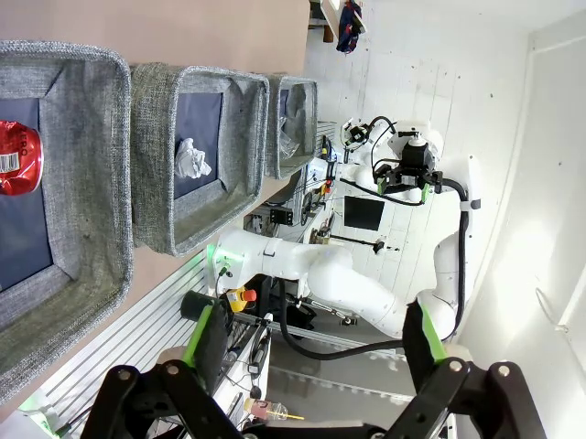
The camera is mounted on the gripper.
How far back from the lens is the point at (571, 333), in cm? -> About 162.7 cm
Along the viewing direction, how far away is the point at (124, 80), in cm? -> About 22.1 cm
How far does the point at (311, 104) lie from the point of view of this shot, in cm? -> About 86.6 cm
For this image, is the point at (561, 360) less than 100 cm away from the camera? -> Nope
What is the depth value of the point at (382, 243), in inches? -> About 135.8 in
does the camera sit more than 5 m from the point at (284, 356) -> Nope
